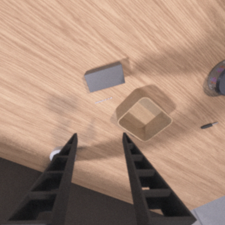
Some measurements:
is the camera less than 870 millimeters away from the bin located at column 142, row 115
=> yes
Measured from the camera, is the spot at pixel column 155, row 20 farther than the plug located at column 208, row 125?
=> no
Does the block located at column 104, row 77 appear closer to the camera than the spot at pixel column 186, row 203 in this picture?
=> yes
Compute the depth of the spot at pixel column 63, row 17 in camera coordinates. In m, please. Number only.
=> 0.236
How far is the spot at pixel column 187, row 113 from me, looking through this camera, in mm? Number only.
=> 379
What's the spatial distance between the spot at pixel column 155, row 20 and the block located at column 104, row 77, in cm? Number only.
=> 15.0
